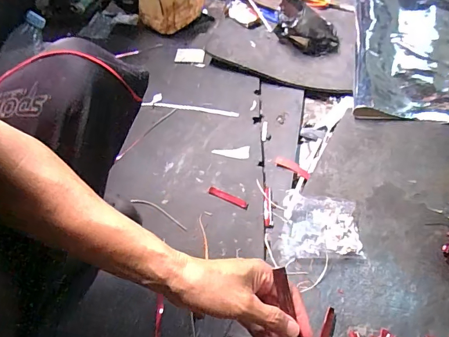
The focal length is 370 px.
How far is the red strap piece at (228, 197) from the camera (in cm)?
71.4
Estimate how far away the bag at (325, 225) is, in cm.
66.7
